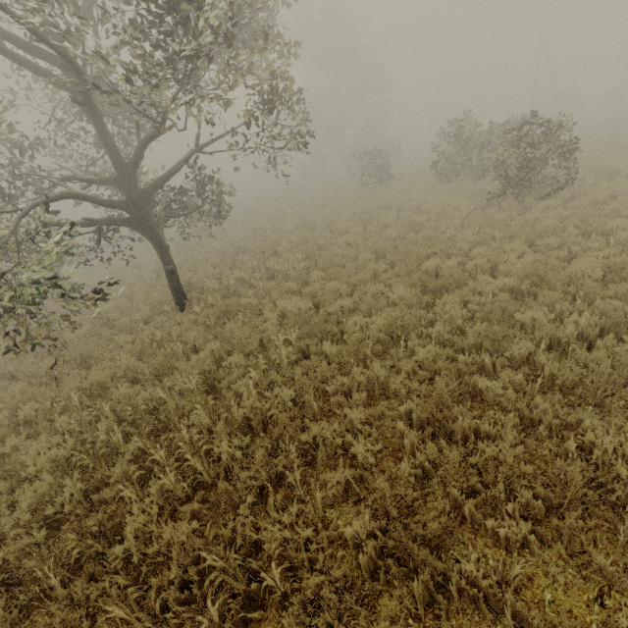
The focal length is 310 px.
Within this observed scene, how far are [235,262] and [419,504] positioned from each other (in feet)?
37.0

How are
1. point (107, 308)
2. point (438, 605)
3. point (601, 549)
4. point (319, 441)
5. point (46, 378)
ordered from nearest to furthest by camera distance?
1. point (438, 605)
2. point (601, 549)
3. point (319, 441)
4. point (46, 378)
5. point (107, 308)

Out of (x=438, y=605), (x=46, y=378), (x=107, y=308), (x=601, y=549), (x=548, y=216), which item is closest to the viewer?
(x=438, y=605)

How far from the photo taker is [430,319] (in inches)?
253

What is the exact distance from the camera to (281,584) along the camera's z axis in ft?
9.78

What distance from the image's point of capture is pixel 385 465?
412 cm

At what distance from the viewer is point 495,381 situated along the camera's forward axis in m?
4.45

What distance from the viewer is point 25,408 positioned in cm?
644

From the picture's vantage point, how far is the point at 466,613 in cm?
271

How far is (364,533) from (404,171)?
30850mm

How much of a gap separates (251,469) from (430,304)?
17.4 ft

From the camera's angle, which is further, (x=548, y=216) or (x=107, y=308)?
(x=107, y=308)

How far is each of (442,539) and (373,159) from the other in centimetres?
2511

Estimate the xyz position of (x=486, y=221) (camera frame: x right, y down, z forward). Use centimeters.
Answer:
(572, -308, 1042)

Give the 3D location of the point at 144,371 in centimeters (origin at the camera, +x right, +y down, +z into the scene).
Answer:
(-379, 129, 704)

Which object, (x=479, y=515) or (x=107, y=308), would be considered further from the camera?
(x=107, y=308)

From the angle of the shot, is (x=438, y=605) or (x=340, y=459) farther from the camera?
(x=340, y=459)

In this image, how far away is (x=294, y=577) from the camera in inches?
128

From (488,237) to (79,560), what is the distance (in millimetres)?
11291

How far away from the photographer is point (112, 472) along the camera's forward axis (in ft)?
15.5

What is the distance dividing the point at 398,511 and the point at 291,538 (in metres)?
1.23

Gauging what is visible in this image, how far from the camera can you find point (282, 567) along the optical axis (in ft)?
9.34
